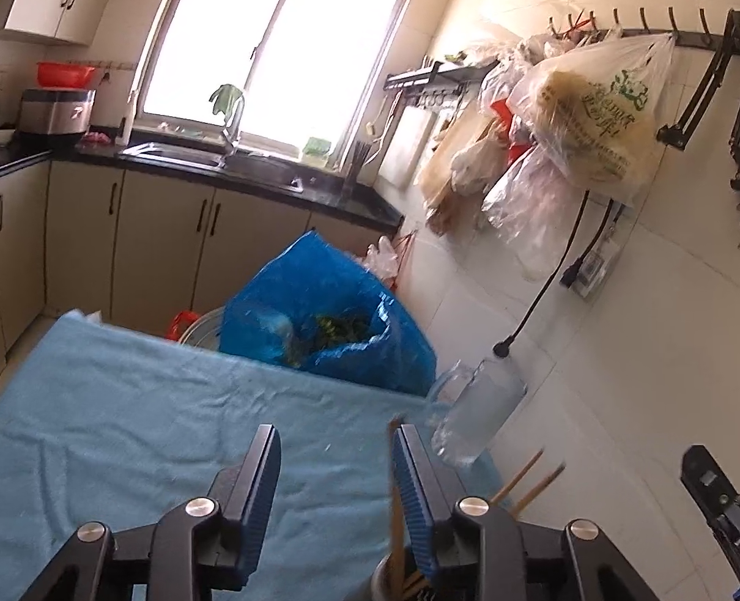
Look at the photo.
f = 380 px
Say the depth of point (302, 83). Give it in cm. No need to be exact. 168 centimeters
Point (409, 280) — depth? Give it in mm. 1271 millimeters
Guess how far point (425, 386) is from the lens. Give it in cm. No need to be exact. 78 centimeters
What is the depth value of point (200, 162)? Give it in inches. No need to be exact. 53 inches
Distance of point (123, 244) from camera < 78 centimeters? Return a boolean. False
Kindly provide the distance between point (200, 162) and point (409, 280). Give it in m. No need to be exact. 0.96 meters
